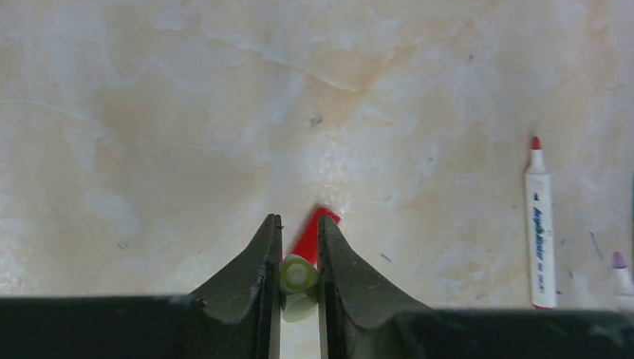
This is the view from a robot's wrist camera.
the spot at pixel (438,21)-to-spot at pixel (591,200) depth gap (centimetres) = 6.2
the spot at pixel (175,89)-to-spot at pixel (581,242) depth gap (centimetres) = 9.8
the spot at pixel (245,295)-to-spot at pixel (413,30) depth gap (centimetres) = 11.7
